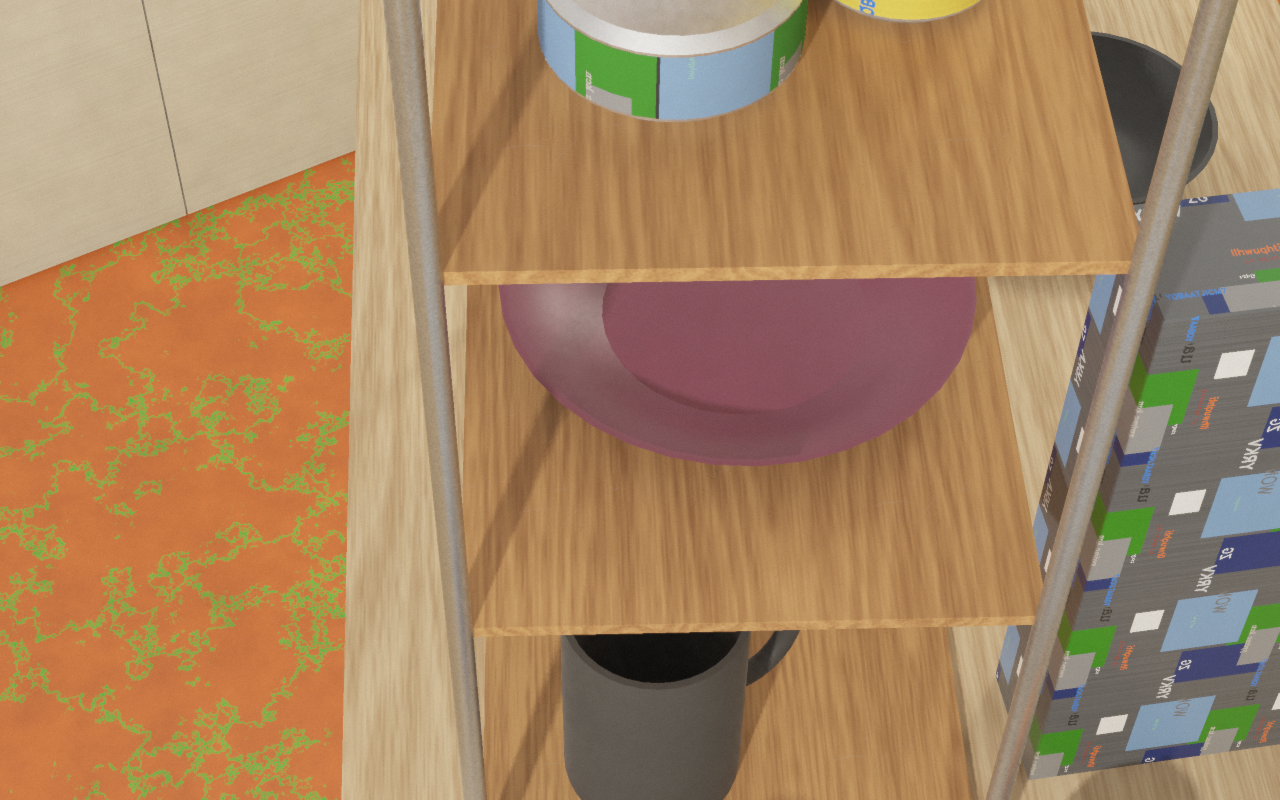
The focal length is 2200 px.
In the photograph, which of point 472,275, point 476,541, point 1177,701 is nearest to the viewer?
point 472,275

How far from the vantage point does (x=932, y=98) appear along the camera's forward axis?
68.8 cm

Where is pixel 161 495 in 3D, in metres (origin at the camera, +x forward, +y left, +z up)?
(2.036, 0.443, -0.088)

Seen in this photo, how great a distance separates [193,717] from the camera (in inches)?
74.22

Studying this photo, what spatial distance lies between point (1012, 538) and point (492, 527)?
0.192 meters

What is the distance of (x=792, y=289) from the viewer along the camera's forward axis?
882 mm

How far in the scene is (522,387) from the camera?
2.798 feet

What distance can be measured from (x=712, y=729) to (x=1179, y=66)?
0.523 metres

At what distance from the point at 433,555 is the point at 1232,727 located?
0.370 meters

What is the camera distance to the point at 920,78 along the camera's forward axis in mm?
694

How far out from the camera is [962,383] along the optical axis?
857 mm

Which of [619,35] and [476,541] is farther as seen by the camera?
[476,541]

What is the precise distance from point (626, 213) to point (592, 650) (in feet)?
1.089

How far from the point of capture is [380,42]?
1266mm

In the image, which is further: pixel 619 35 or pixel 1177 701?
pixel 1177 701

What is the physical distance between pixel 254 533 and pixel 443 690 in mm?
1055

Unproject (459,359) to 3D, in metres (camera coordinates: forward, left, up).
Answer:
(1.113, 0.091, 0.021)

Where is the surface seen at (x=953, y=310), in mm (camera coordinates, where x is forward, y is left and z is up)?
(854, -122, 35)

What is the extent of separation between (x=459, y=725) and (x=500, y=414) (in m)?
0.119

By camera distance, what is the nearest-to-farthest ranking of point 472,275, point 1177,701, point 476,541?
point 472,275 → point 476,541 → point 1177,701

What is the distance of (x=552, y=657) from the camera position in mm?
994

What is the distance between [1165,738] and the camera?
3.128 feet
